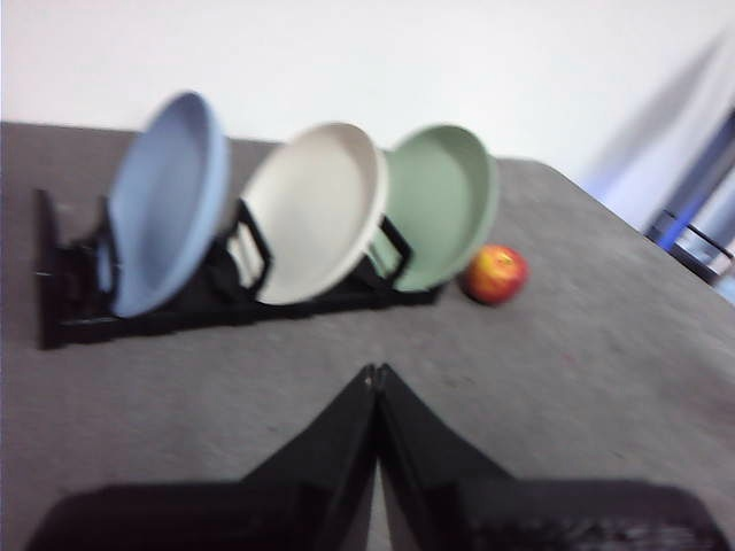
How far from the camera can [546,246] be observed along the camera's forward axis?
84.0cm

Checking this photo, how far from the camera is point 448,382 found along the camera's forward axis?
1.734ft

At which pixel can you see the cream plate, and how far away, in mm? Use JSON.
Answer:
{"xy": [314, 210], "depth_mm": 540}

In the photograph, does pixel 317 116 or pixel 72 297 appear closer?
pixel 72 297

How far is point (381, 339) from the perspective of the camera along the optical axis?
0.548 m

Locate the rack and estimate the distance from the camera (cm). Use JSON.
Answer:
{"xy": [69, 310], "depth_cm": 43.1}

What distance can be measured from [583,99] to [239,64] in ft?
2.452

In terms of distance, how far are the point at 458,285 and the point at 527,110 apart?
0.566 meters

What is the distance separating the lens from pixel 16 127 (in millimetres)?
639

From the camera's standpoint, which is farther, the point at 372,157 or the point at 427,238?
the point at 427,238

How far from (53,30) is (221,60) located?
0.651 feet

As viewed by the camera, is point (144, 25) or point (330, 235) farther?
point (144, 25)

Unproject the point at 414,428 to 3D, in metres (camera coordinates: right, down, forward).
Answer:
(0.007, 0.028, 0.095)

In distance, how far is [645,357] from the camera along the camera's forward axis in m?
0.676

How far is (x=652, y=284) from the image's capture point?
85.2 centimetres

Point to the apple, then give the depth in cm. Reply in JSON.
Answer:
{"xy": [494, 273], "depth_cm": 61.9}

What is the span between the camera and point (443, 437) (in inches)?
3.64

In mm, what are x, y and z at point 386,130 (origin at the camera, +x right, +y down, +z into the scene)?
(19, -263, 937)

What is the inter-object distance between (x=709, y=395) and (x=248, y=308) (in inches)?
22.50

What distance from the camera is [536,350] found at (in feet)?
2.022
